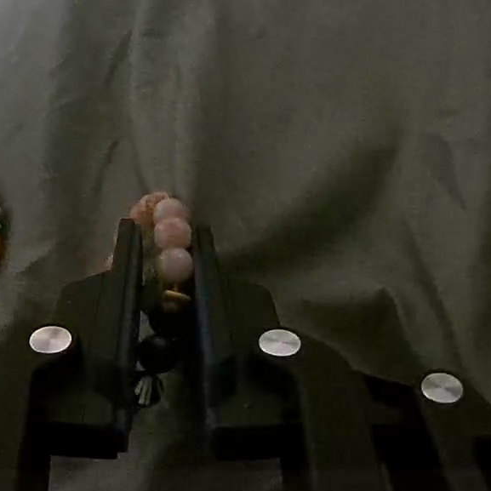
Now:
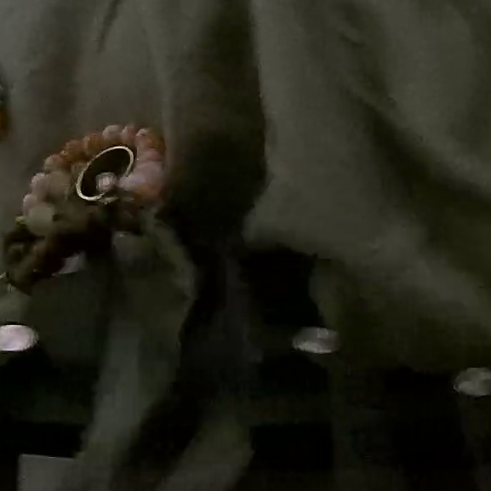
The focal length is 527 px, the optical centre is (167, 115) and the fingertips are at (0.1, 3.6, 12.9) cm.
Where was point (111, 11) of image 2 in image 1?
[108, 157]
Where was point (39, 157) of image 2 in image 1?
[38, 296]
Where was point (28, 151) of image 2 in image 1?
[27, 288]
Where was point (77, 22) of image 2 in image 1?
[79, 162]
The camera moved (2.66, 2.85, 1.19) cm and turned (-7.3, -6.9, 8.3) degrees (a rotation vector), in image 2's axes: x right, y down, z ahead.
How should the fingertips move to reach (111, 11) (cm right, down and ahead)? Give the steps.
Same point in image 1: (108, 157)
Lens distortion: small
Corrected for the turn = (108, 157) rotated by (7.3, 6.9, -8.3) degrees = (173, 93)
Shift in y = 93 − 11 = 82 px
Pixels from centre = 93 − 115 = -22 px
Depth = (focal length × move down − pixels from centre × move ahead) / shift = (527 × 2.85 − (-22) × 1.19) / 82 = (1501.95 − (-26.18)) / 82 = 1528.13 / 82 = 18.6 cm
Right of the camera = (x − centre x) × depth / focal length = (111 − 167) × 18.6 / 527 = -2.0 cm
Down from the camera = (y − centre y) × depth / focal length = (11 − 115) × 18.6 / 527 = -3.7 cm
Offset = (right, down, depth) − fingertips = (-2.0, -3.7, 18.6) − (0.1, 3.6, 12.9) = (-2.1, -7.3, 5.7) cm
Is that point where the fingertips would close? no
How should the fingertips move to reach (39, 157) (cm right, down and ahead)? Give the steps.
Same point in image 1: (38, 296)
Lens distortion: large, but it has little effect on this depth
Corrected for the turn = (38, 296) rotated by (7.3, 6.9, -8.3) degrees = (128, 232)
Shift in x = 128 − 39 = 89 px
Pixels from centre = 128 − 167 = -39 px
Depth = (focal length × move right − pixels from centre × move ahead) / shift = (527 × 2.66 − (-39) × 1.19) / 89 = (1401.82 − (-46.41)) / 89 = 1448.23 / 89 = 16.3 cm
Right of the camera = (x − centre x) × depth / focal length = (39 − 167) × 16.3 / 527 = -4.0 cm
Down from the camera = (y − centre y) × depth / focal length = (157 − 115) × 16.3 / 527 = 1.3 cm
Offset = (right, down, depth) − fingertips = (-4.0, 1.3, 16.3) − (0.1, 3.6, 12.9) = (-4.1, -2.3, 3.4) cm
Is that point where the fingertips would close? no
